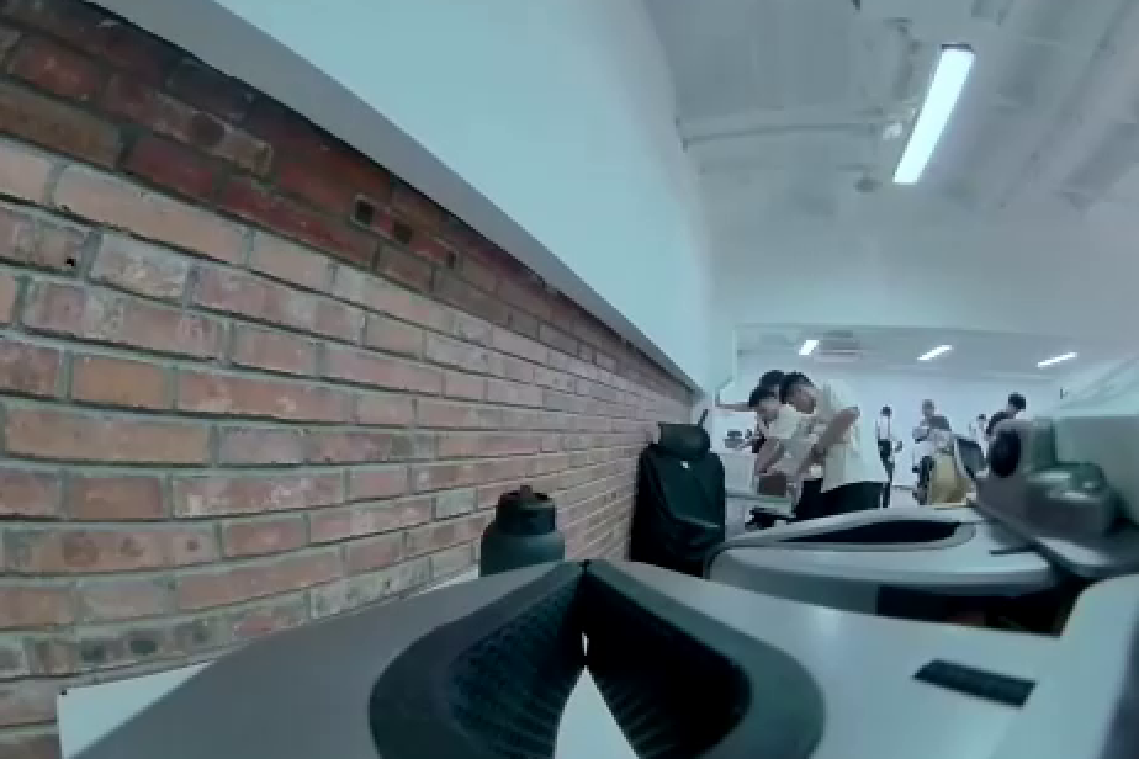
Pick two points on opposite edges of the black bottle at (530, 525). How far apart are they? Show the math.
True span ~ 11.5 cm
Endpoints: (484, 535), (556, 520)
Span in the image = sqrt((556 - 484)**2 + (535 - 520)**2) = 74 px
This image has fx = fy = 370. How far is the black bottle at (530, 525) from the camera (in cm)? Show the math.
Depth = focal length * true span / span in the image = 370 * 11.5 / 74 = 57.5 cm
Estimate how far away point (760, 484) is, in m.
2.085
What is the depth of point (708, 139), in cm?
193.1
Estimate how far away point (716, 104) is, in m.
2.037
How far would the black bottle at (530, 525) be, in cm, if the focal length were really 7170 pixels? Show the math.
Depth = focal length * true span / span in the image = 7170 * 11.5 / 74 = 1114.3 cm
